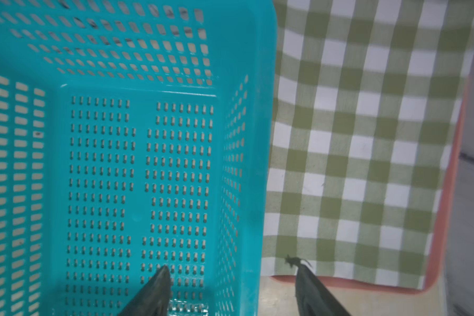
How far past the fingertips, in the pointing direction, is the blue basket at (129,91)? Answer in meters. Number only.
0.155
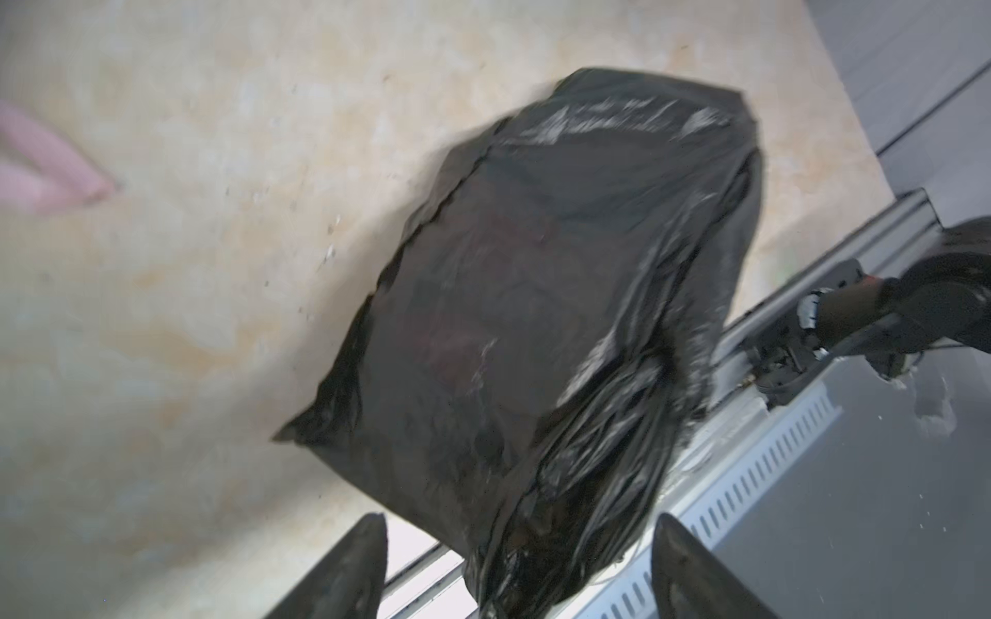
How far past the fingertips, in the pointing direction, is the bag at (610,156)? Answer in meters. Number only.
0.170
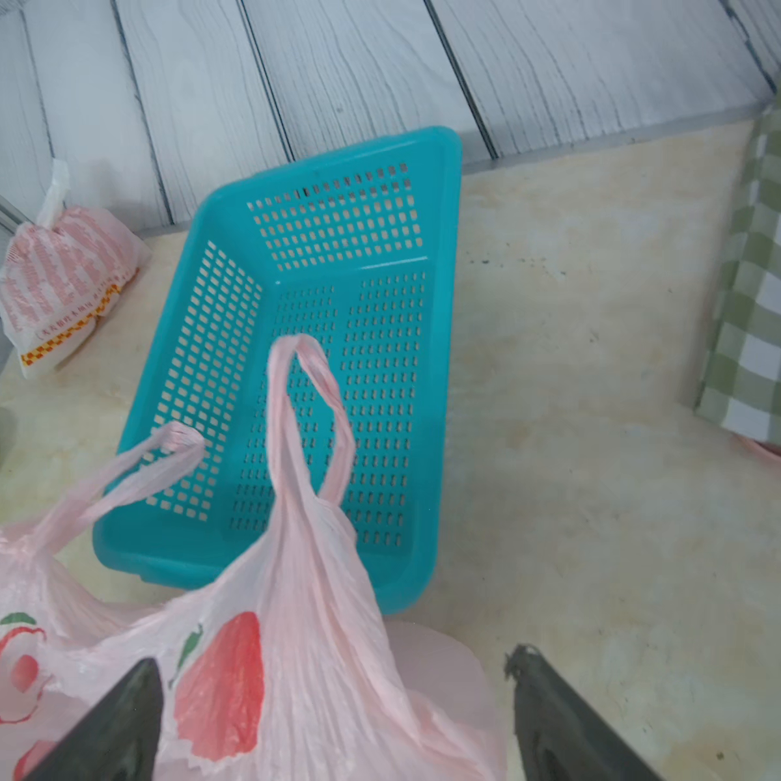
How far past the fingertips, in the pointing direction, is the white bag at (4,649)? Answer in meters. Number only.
0.082
